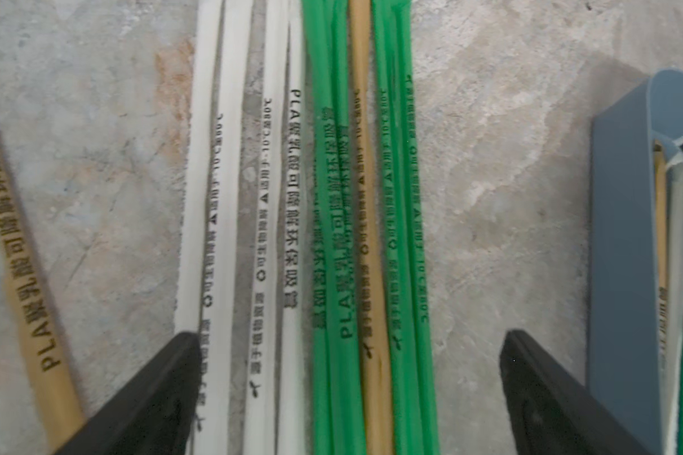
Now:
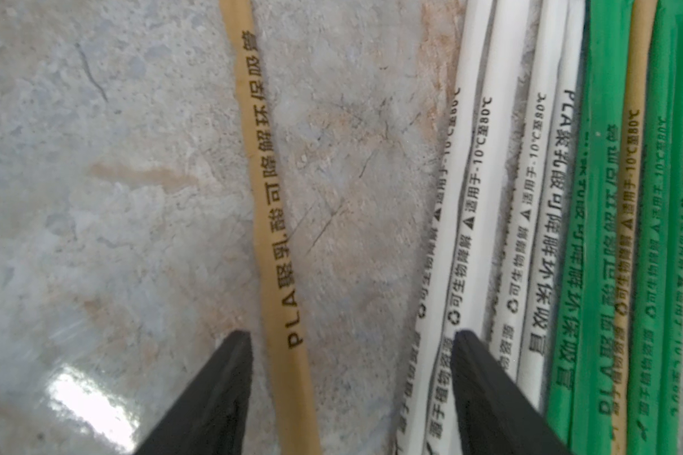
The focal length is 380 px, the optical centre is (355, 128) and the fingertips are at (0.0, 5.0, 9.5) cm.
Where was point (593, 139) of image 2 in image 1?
[316, 122]
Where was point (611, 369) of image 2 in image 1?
[351, 300]
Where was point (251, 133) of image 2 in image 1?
out of view
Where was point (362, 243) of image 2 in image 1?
[120, 265]
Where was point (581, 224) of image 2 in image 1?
[316, 192]
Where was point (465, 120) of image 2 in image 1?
[200, 138]
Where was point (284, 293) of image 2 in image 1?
[34, 326]
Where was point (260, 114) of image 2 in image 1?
out of view
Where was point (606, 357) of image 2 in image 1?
[342, 292]
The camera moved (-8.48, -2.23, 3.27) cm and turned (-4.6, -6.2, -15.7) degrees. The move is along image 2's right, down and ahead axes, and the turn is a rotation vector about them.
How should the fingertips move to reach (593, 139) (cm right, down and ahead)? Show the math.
Match in image 1: (316, 122)
Lens distortion: small
With the camera's turn undone = (316, 122) rotated by (4.6, 6.2, 15.7) degrees = (364, 87)
Disparity in x = 364 - 593 = -229 px
Pixels from centre = 364 - 355 = 9 px
Depth = (focal length * move right - pixels from centre * move ahead) / disparity = (380 * (-8.48) - 9 * 3.27) / (-229) = (-3222.4 - 29.43) / (-229) = -3251.83 / (-229) = 14.2 cm
Right of the camera = (x - centre x) * depth / focal length = (593 - 355) * 14.2 / 380 = 8.9 cm
Down from the camera = (y - centre y) * depth / focal length = (139 - 128) * 14.2 / 380 = 0.4 cm
Offset = (right, down, depth) - fingertips = (8.9, 0.4, 14.2) - (0.0, 5.0, 9.5) = (8.9, -4.6, 4.7) cm
Between the fingers? no
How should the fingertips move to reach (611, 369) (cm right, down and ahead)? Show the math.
Match in image 1: (351, 300)
Lens distortion: small
With the camera's turn undone = (351, 300) rotated by (4.6, 6.2, 15.7) degrees = (350, 263)
Disparity in x = 350 - 611 = -261 px
Pixels from centre = 350 - 355 = -5 px
Depth = (focal length * move right - pixels from centre * move ahead) / disparity = (380 * (-8.48) - (-5) * 3.27) / (-261) = (-3222.4 - (-16.35)) / (-261) = -3206.05 / (-261) = 12.3 cm
Right of the camera ≈ 8.3 cm
Down from the camera ≈ 7.3 cm
Offset = (right, down, depth) - fingertips = (8.3, 7.3, 12.3) - (0.0, 5.0, 9.5) = (8.3, 2.3, 2.8) cm
Between the fingers? no
